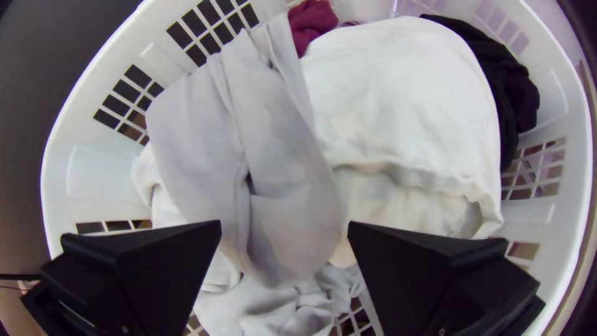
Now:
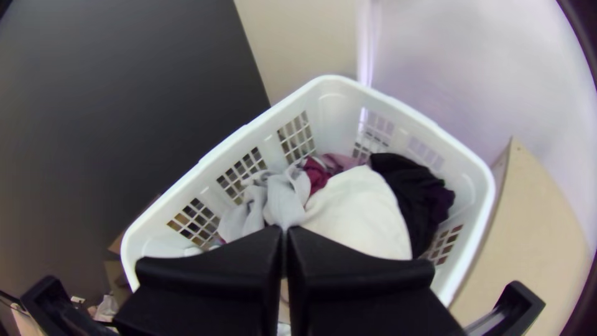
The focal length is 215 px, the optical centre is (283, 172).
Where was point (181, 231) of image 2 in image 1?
[119, 128]
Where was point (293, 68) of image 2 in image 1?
out of view
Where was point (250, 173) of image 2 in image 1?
[229, 25]
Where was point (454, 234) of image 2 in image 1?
[557, 150]
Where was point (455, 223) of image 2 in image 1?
[546, 136]
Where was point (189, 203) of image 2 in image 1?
[124, 76]
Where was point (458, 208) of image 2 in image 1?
[547, 116]
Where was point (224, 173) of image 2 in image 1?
[180, 19]
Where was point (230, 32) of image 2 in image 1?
out of view
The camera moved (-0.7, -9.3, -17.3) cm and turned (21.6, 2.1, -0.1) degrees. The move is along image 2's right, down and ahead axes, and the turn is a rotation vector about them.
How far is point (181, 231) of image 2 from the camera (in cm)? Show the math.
In image 1: (119, 128)
Lens distortion: too large to triangulate
Depth by eye: about 37.6 cm
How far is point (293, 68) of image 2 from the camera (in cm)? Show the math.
In image 1: out of view, so can't triangulate
Depth by eye: about 75.3 cm
